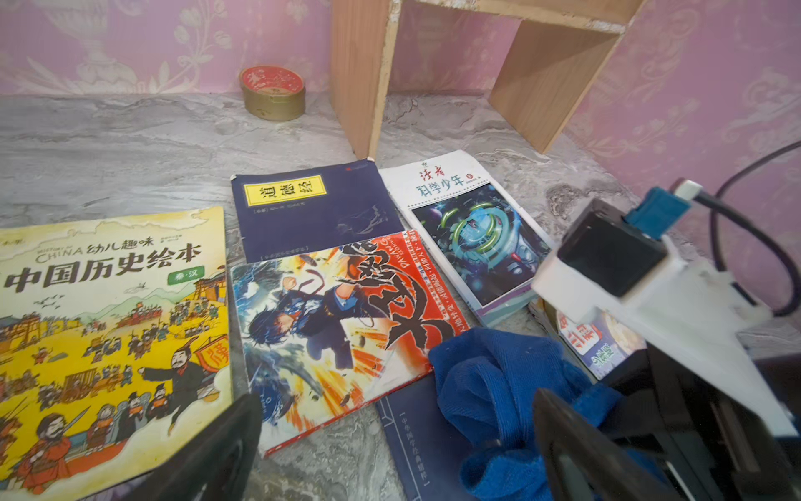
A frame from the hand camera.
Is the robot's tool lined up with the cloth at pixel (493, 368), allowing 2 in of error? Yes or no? No.
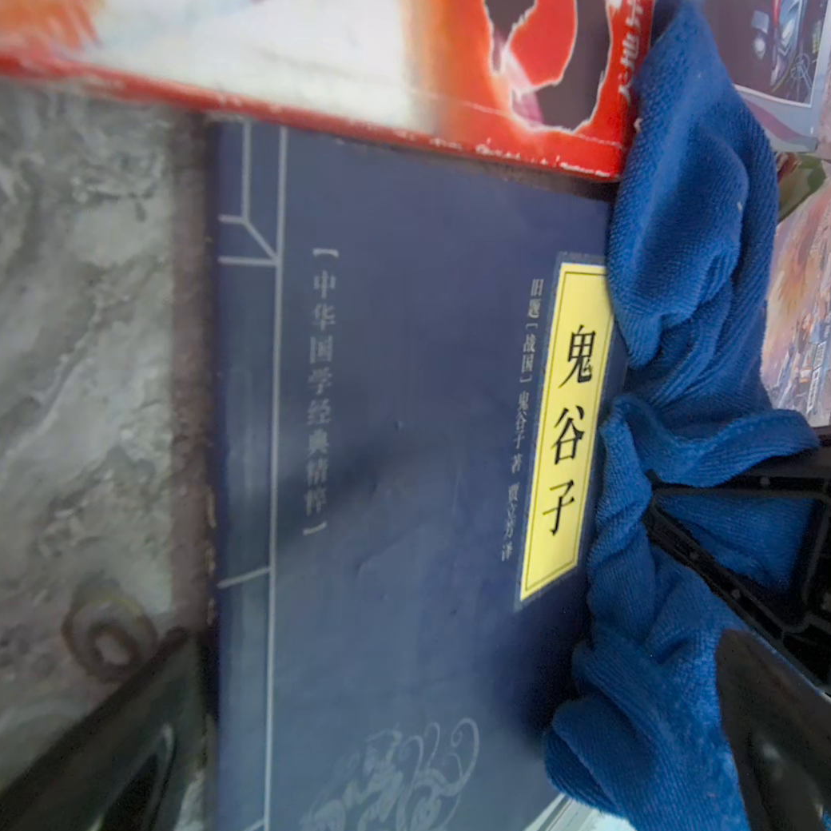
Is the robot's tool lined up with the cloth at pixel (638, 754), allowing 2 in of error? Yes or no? No.
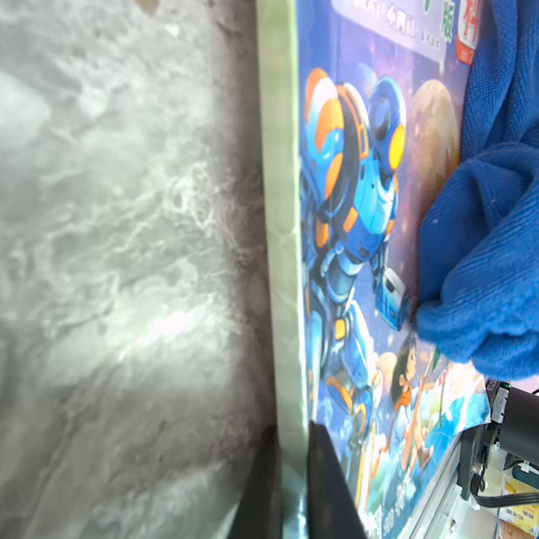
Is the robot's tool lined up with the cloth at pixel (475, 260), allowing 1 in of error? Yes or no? No.
